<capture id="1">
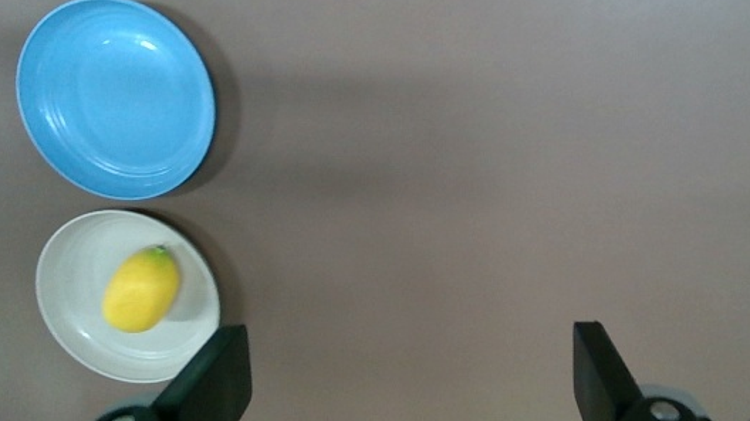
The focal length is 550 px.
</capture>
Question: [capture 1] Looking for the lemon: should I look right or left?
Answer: Left

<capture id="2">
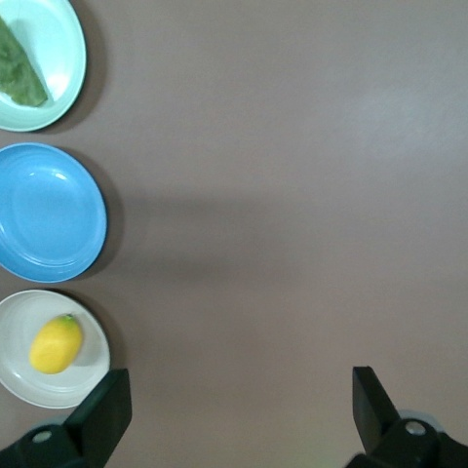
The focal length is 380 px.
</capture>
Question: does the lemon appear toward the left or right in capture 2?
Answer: Left

